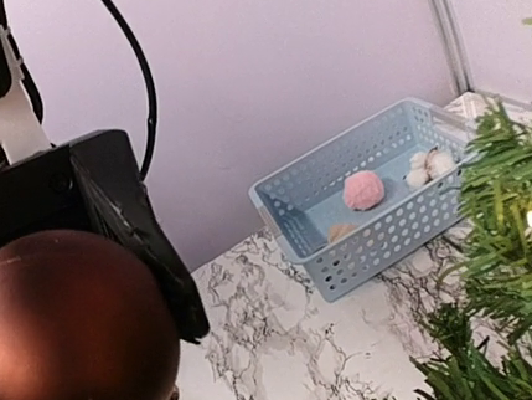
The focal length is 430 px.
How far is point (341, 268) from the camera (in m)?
0.461
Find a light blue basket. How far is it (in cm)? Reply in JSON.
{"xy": [299, 203], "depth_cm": 63.8}
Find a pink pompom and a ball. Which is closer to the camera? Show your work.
Pink pompom: pixel (362, 193), depth ≈ 55.8 cm
Ball: pixel (65, 339), depth ≈ 6.5 cm
Compare the depths: 6.5 < 55.8
Closer to the camera: ball
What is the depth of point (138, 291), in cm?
7.5
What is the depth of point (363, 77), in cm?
65.9
